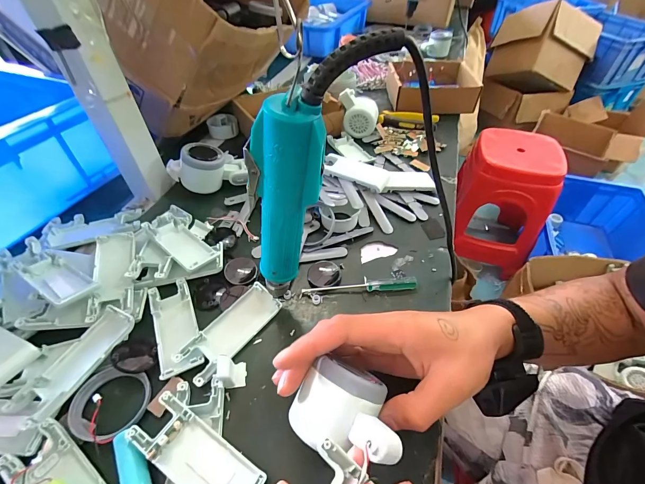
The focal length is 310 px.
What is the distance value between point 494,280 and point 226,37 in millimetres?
1243

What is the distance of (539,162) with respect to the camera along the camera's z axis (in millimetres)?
1019

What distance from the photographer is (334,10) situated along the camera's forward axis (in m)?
1.073

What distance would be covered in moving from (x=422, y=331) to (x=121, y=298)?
29.7 cm

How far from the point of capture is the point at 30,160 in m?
0.381

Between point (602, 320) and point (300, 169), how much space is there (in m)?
0.347

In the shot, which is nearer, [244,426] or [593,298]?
[244,426]

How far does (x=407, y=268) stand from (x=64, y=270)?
37.8cm

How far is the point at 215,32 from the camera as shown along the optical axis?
0.376 metres

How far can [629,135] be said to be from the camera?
157.4 cm

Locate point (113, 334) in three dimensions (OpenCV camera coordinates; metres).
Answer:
(-0.199, 0.089, 0.297)

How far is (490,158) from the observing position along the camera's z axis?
1063 millimetres

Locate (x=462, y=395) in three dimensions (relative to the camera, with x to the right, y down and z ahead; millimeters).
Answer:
(97, 106, 216)

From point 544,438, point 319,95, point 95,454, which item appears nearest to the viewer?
point 319,95

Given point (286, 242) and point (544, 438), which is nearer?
point (286, 242)

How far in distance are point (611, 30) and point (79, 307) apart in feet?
8.840

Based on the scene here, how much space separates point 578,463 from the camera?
1.169 ft

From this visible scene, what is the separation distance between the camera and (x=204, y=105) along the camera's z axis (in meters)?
0.487

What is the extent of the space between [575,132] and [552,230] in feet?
1.894

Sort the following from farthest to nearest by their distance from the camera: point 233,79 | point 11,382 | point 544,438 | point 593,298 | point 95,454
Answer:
point 233,79
point 544,438
point 593,298
point 11,382
point 95,454

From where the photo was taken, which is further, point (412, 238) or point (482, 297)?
point (482, 297)

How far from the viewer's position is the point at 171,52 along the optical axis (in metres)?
0.404

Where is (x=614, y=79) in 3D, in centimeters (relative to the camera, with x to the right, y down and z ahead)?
(163.5, -91.2, 174.3)
